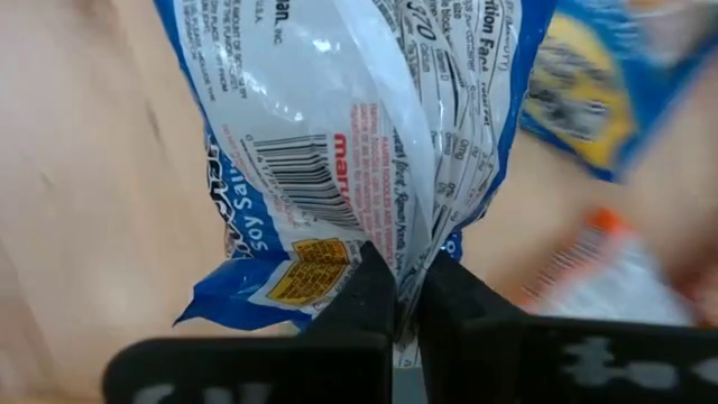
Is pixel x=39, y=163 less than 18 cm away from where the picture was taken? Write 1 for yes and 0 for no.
0

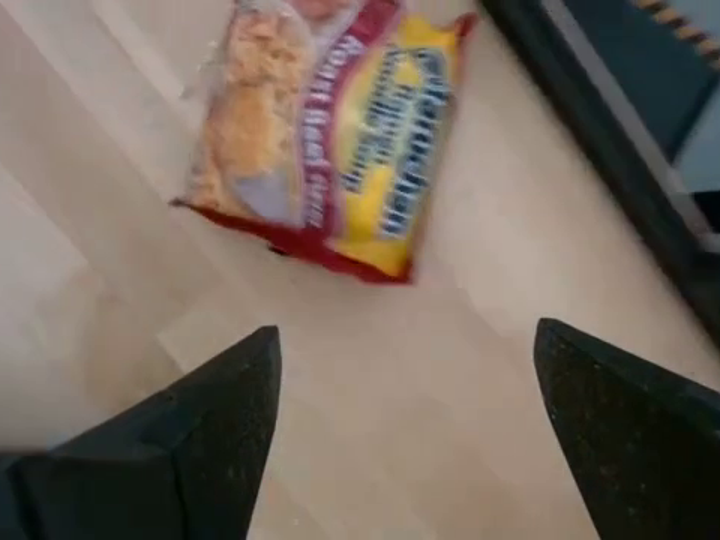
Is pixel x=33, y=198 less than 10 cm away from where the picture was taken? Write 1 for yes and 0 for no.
0

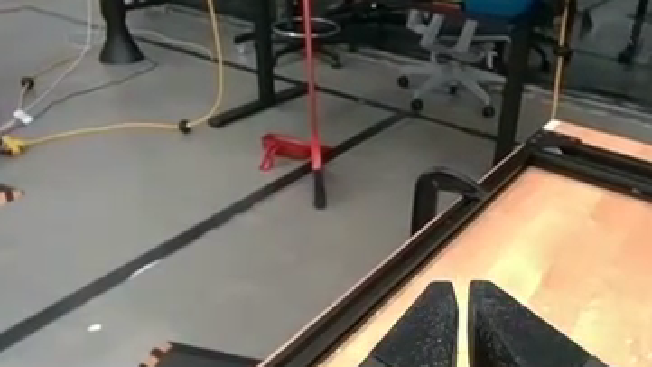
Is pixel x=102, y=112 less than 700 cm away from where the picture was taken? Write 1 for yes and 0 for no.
1

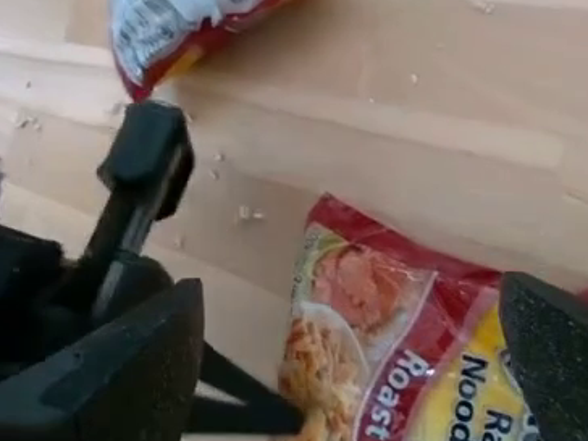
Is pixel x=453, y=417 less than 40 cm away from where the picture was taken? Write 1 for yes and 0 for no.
1

